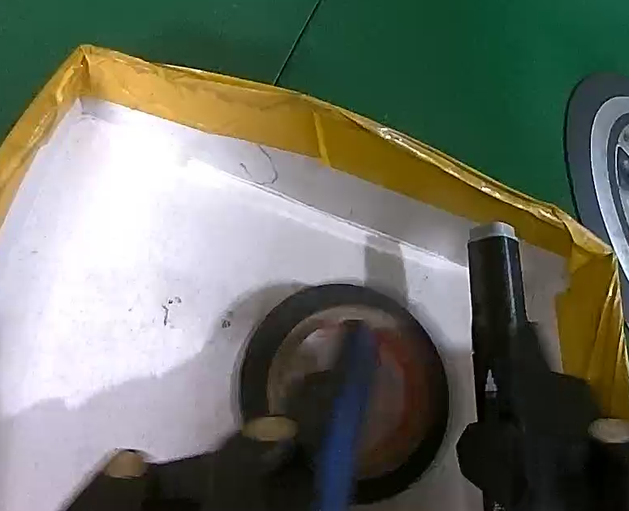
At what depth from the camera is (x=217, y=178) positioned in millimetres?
142

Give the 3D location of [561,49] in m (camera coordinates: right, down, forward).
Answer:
(0.152, -0.131, 0.268)

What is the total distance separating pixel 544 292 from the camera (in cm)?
16.3

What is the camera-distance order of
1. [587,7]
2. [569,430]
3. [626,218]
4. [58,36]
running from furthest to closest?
1. [587,7]
2. [626,218]
3. [58,36]
4. [569,430]

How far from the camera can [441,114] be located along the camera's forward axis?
20.7cm

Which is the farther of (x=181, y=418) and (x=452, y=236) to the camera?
(x=452, y=236)

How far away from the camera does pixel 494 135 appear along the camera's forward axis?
21.5cm

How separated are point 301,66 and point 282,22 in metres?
0.02

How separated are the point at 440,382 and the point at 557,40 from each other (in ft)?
0.82

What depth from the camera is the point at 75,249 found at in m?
0.12

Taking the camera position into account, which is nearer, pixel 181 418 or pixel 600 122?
pixel 181 418

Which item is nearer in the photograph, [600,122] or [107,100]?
[107,100]

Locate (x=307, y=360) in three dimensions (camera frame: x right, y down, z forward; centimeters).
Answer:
(-0.3, 2.7, 12.9)

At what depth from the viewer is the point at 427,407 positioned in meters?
0.13

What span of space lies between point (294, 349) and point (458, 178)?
6.6cm

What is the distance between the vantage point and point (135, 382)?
12.0 cm

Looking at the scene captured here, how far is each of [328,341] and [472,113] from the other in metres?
0.14

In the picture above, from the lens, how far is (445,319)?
6.08 inches

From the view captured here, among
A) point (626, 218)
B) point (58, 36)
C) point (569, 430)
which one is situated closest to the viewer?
point (569, 430)

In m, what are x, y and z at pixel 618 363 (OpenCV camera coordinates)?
(0.096, 0.038, 0.139)

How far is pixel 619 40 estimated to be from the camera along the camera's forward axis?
313 millimetres

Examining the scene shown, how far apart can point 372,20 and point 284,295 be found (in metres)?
0.14

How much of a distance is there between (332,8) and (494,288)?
0.15m
